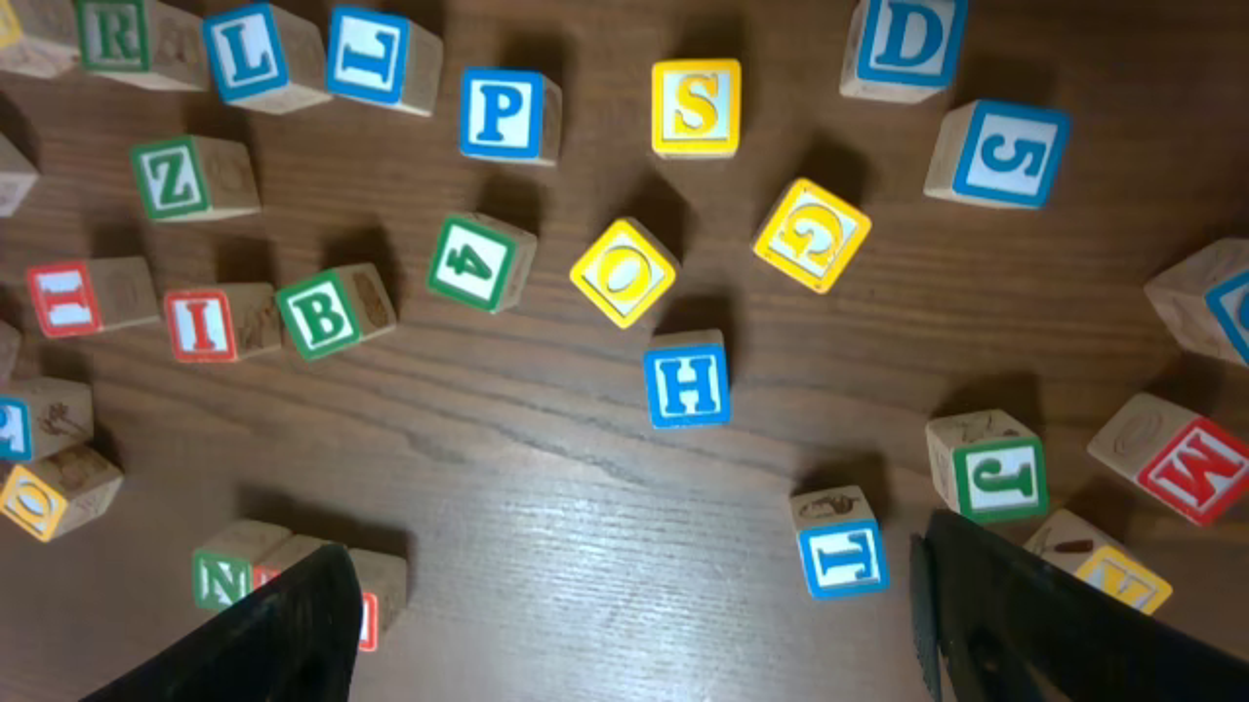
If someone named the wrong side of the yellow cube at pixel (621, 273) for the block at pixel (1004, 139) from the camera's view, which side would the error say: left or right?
left
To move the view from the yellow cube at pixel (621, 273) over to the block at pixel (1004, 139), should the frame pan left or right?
right
